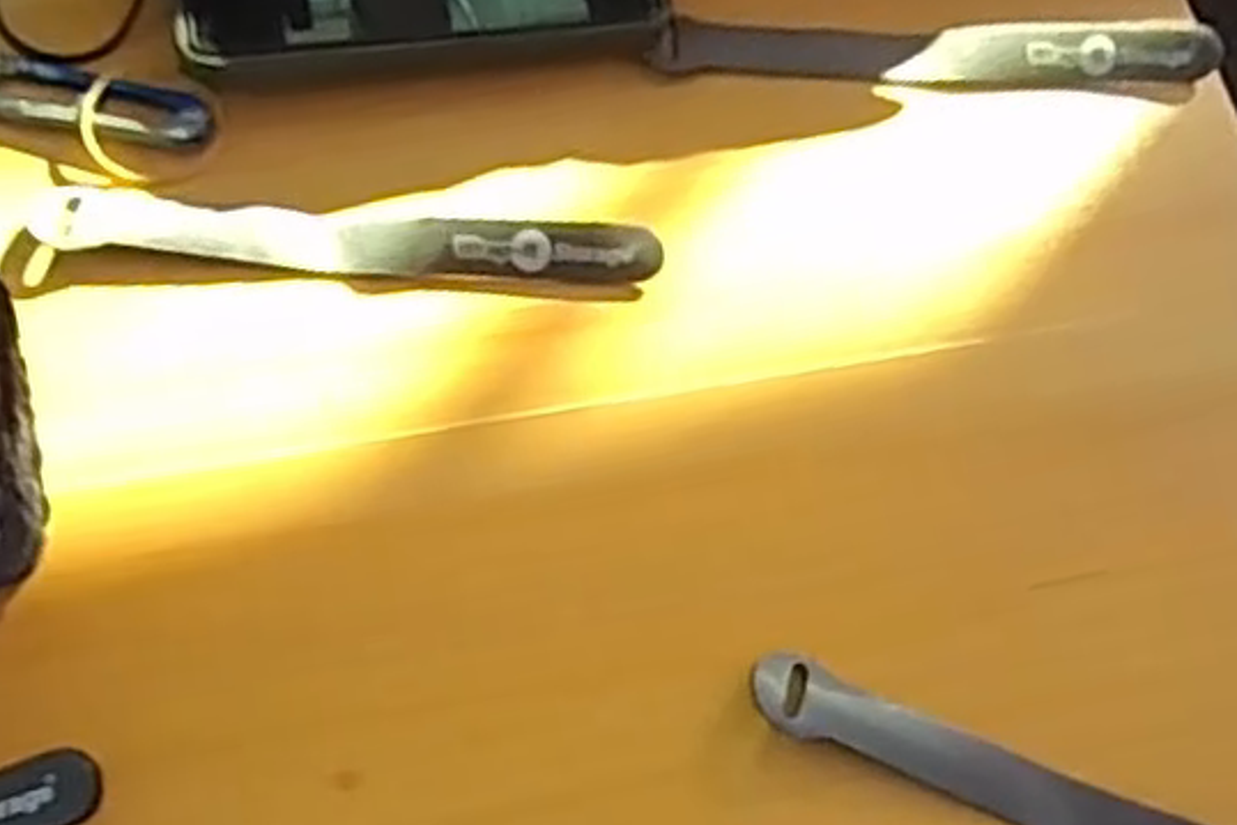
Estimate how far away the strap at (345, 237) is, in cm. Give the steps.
Edges: (29, 218), (661, 264)
Actual span ~ 20.1 cm
Apparent span = sqrt((661 - 29)**2 + (264 - 218)**2) = 634 px
Focal length ~ 1360 px
Distance = focal length * actual span / apparent span = 1360 * 20.1 / 634 = 43.1 cm
